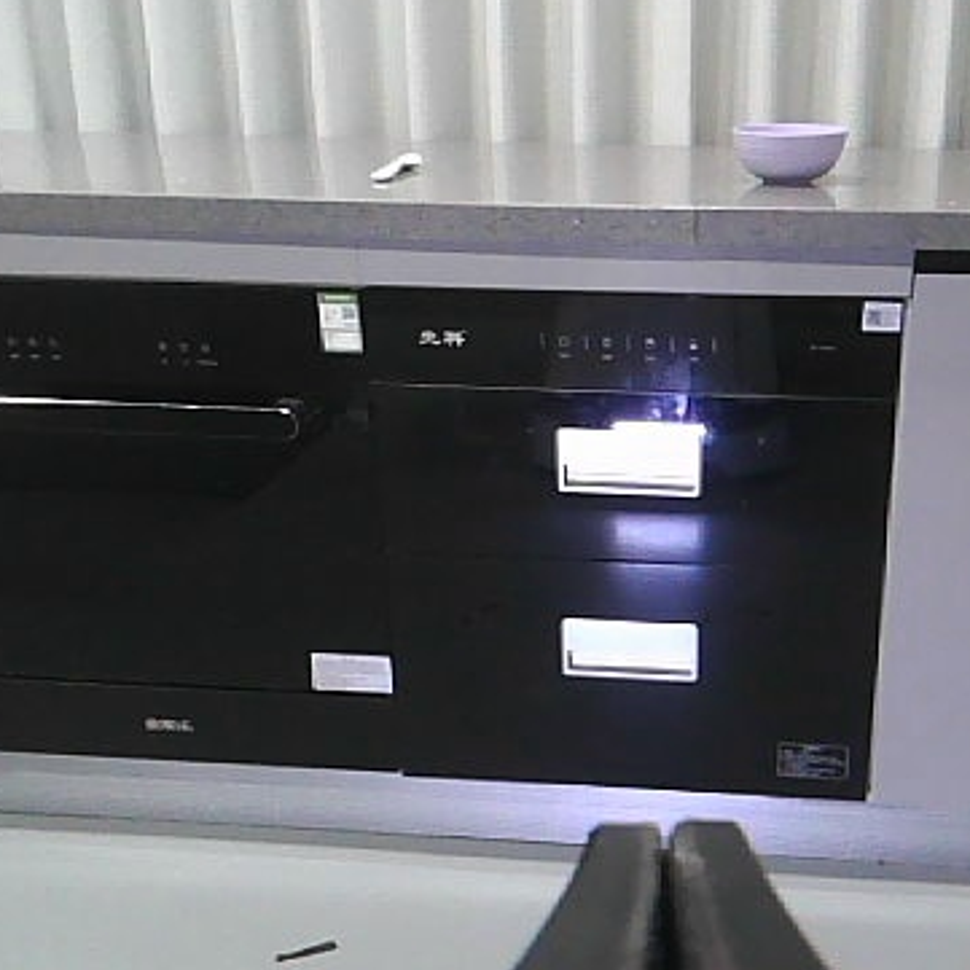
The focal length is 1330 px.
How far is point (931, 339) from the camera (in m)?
1.40
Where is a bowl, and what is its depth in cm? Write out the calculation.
Location: (780, 151)
Opposite edges: (737, 153), (839, 153)
Apparent size = 839 - 737 = 102 px
Actual size ≈ 11.4 cm
Depth = focal length * actual size / apparent size = 1330 * 11.4 / 102 = 148.6 cm
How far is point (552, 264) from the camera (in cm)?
141.3
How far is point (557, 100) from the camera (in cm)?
197.7
